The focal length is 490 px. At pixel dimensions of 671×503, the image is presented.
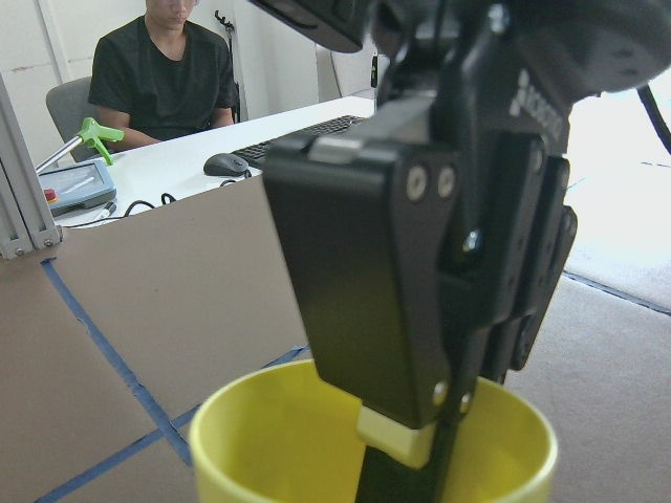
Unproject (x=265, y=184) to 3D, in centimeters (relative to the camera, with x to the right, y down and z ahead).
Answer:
(-1.4, -1.4, 9.8)

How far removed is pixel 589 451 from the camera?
0.322 metres

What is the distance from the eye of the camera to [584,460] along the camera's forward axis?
31.6 centimetres

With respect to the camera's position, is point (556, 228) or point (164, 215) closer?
point (556, 228)

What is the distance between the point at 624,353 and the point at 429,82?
390mm

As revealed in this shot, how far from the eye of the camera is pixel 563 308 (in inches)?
18.03

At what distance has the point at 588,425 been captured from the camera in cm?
33.9

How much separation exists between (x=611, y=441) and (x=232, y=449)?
30.6 centimetres

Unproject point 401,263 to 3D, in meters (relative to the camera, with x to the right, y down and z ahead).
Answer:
(0.012, 0.002, 0.089)

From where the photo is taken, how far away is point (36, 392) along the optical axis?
39.6 cm

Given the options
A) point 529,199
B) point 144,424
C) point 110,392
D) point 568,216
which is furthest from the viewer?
point 110,392

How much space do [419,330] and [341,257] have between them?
0.076 feet

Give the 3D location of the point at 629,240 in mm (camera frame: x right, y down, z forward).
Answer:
(340, -16, 564)

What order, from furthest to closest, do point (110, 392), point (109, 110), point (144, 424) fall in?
point (109, 110) > point (110, 392) > point (144, 424)

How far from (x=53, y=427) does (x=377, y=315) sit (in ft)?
1.188

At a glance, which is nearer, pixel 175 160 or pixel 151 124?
pixel 175 160

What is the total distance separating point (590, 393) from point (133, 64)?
1560mm

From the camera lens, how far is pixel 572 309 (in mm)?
455

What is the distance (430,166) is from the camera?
0.087m

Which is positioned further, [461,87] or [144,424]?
[144,424]

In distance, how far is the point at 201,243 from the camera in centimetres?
61.1

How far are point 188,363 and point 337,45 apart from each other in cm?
33.1

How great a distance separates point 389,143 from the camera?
85 millimetres
